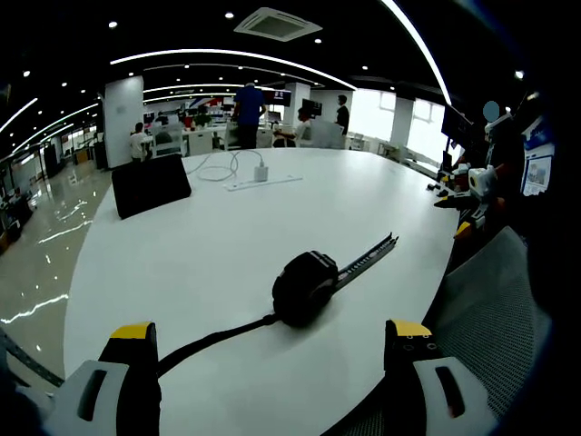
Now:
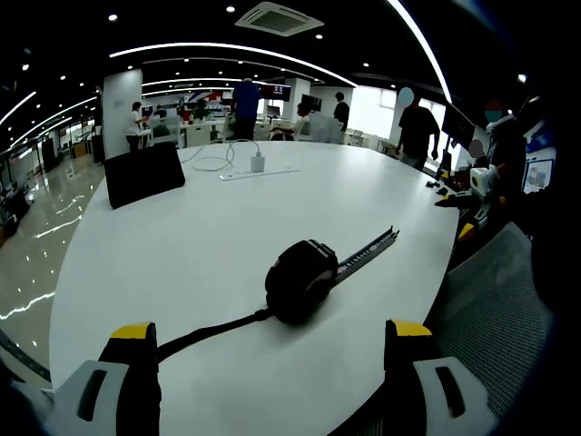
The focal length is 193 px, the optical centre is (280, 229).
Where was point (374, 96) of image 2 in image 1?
[374, 99]
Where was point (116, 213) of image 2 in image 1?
[125, 222]
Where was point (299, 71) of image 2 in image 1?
[298, 75]
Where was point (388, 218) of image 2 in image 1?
[387, 224]
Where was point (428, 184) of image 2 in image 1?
[428, 187]
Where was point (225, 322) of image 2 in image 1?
[235, 327]
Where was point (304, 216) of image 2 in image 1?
[307, 225]
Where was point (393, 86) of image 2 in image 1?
[392, 88]
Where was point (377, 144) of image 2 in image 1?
[378, 147]
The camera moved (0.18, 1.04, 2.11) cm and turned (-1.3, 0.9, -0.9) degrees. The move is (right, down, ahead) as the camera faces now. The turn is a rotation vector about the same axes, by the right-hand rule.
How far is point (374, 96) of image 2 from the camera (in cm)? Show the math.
Match in image 1: (374, 99)
Lens distortion: too large to triangulate
Estimated depth ~ 433.1 cm
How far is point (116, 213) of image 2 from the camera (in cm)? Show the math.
Match in image 1: (125, 222)
Lens distortion: too large to triangulate
Estimated depth ~ 35.1 cm
